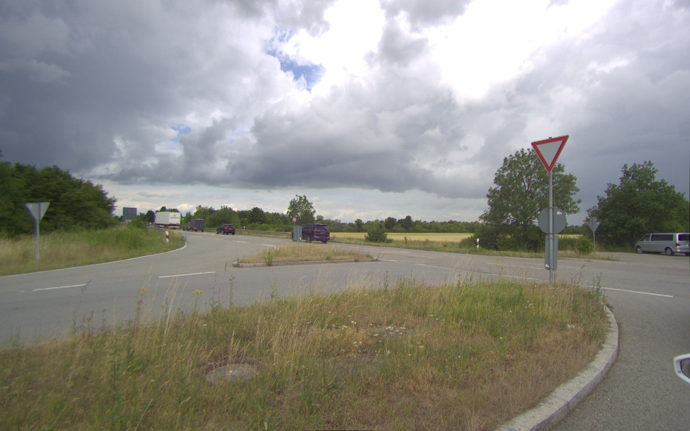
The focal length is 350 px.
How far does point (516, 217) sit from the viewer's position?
27.9m

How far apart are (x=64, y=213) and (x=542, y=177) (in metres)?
39.4

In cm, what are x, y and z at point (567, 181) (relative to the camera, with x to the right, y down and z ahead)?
(1858, -297, 2989)

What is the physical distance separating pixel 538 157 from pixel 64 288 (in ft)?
35.4

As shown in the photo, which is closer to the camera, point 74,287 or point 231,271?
point 74,287

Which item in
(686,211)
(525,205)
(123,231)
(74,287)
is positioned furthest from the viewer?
(686,211)

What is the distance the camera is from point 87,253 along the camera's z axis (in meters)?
16.1

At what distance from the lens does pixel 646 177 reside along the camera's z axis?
3742cm

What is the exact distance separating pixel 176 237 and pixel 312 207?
30.3 meters

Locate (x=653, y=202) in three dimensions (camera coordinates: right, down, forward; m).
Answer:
(29.93, -1.51, 34.64)

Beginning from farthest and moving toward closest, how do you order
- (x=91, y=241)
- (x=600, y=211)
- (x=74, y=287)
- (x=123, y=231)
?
(x=600, y=211) → (x=123, y=231) → (x=91, y=241) → (x=74, y=287)

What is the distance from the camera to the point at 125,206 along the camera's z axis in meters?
59.4

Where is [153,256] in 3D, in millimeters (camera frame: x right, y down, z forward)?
(-8074, 1546, 14743)

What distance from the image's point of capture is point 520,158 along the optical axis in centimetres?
3201

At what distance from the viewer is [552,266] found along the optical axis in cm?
1396

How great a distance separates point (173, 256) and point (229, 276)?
6.86 m

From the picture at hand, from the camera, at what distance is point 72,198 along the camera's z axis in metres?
30.9

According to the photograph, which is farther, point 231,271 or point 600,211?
point 600,211

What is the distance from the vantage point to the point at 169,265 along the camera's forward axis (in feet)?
38.7

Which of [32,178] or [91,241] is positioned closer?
[91,241]

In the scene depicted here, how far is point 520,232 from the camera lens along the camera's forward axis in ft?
103

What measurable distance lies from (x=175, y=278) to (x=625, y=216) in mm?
42542

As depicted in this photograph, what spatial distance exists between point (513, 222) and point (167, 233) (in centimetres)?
2857
